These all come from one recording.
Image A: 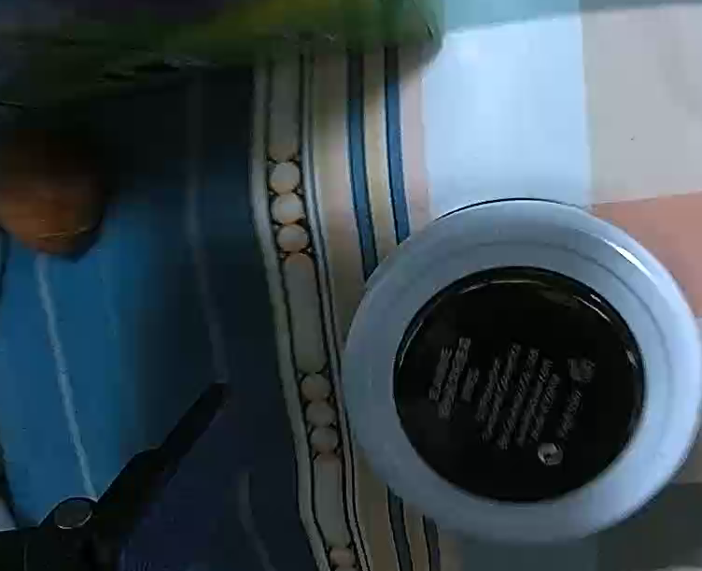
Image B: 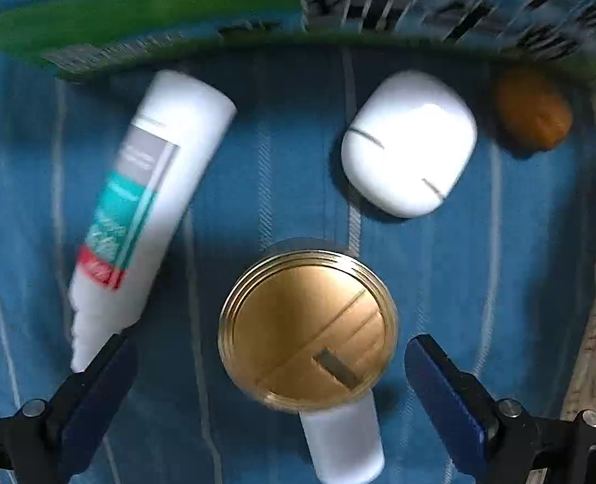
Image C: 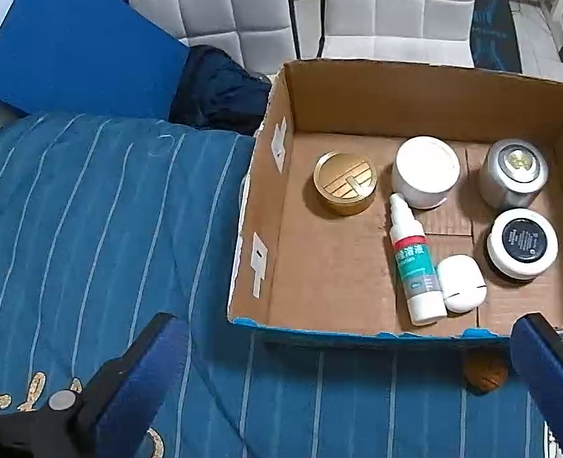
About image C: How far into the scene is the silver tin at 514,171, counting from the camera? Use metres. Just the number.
0.328
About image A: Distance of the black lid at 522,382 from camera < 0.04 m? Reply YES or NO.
NO
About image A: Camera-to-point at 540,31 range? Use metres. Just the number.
0.114
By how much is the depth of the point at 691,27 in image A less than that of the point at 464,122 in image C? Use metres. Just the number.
0.279
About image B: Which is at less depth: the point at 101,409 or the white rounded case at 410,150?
point at 101,409
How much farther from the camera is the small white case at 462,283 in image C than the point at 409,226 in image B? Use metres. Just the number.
0.198
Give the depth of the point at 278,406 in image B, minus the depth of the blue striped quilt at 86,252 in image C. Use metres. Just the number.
-0.302
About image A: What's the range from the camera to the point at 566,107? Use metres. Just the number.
0.116
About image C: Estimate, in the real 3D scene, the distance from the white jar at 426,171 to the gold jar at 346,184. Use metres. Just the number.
0.080
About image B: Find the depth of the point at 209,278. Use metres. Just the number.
0.132
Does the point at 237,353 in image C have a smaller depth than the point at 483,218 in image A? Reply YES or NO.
NO
